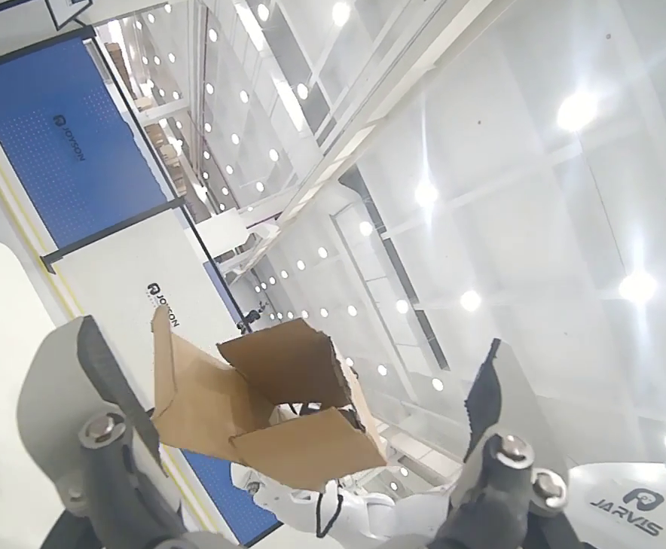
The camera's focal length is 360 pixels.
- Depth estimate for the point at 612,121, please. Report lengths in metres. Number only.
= 3.37
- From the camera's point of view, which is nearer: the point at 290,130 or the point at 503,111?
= point at 503,111
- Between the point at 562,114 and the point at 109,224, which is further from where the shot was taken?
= point at 562,114
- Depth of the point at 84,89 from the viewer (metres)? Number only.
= 2.89
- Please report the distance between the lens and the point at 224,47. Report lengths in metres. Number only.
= 5.94
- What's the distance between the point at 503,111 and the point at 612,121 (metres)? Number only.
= 1.04
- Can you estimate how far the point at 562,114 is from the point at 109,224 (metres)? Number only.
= 4.19
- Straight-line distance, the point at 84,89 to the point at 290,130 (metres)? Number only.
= 3.52
